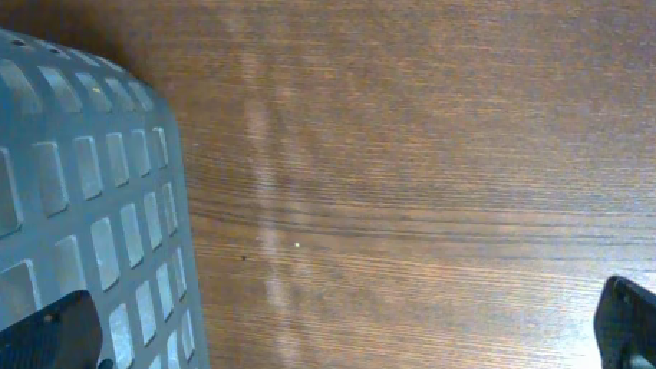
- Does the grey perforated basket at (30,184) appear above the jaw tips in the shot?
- yes
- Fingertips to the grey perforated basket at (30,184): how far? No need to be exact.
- ~0.12 metres
